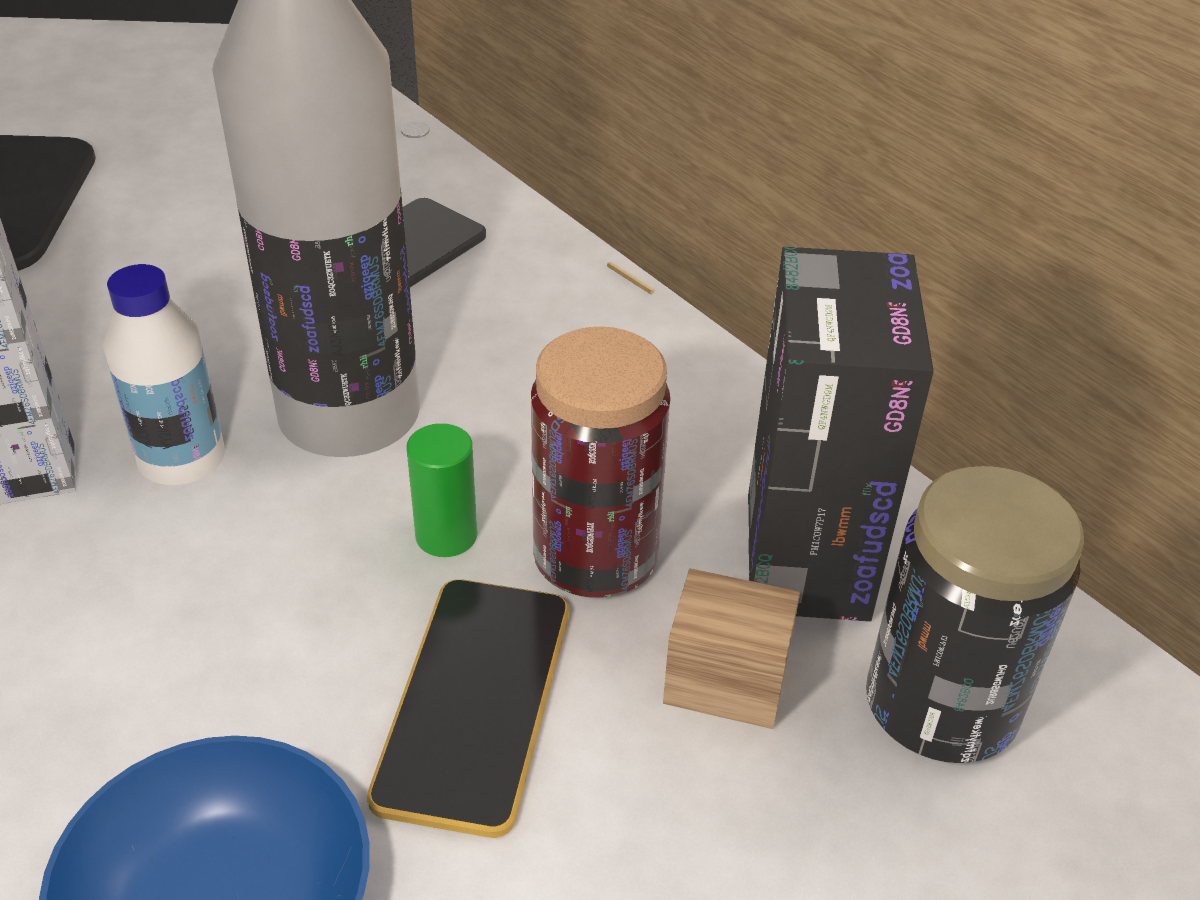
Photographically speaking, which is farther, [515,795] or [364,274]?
[364,274]

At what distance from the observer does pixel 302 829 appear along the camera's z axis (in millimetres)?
620

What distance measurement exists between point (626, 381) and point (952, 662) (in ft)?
0.654

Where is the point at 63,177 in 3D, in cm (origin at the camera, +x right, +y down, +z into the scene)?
(-39.9, -20.3, 101.2)

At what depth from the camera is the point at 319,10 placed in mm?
648

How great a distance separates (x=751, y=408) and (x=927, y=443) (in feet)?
1.415

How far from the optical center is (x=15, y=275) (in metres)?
0.717

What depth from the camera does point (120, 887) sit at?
600mm

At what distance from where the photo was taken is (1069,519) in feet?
1.967

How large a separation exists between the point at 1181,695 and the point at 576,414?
34.6 cm

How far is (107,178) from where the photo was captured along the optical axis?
1030 mm

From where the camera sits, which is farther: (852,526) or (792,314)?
(852,526)

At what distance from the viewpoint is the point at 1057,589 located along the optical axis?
0.587 meters

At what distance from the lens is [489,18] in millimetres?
1515

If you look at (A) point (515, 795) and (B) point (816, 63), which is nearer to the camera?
(A) point (515, 795)

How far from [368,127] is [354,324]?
0.117 metres

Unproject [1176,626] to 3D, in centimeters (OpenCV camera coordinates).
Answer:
(46.3, 14.2, 109.1)
